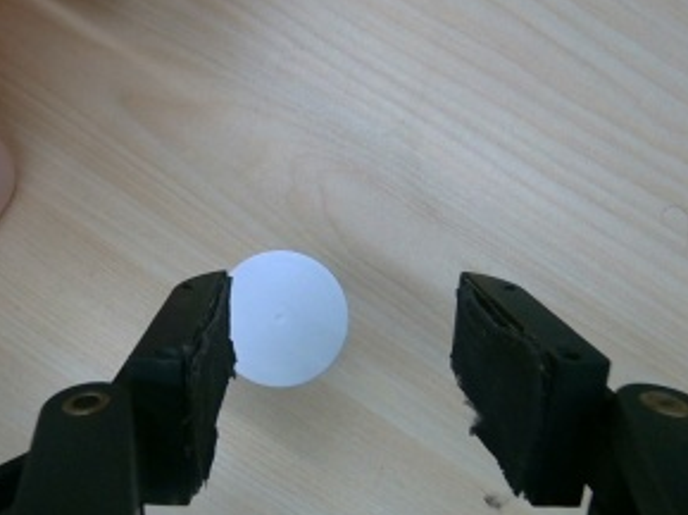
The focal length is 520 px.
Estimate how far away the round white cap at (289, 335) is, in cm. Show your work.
Real size: about 3.9 cm
Edge pixels: (289, 251), (289, 385)
Size in pixels = 385 - 251 = 134 px
Depth = focal length * real size / size in pixels = 520 * 3.9 / 134 = 15.1 cm
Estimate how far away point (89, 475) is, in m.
0.055
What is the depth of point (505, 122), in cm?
21.2
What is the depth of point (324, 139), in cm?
21.0
